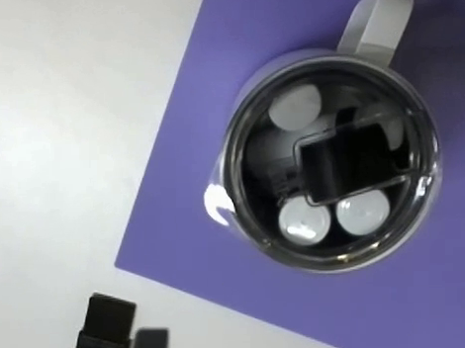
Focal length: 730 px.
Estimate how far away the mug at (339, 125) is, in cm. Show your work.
Real size ≈ 8.1 cm
Endpoints: (240, 93), (439, 158)
Size in pixels = √((439 - 240)² + (158 - 93)²) = 209 px
Distance = focal length · real size / size in pixels = 730 · 8.1 / 209 = 28.3 cm
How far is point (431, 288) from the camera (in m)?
0.40
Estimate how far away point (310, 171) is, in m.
0.29
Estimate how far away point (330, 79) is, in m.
0.28
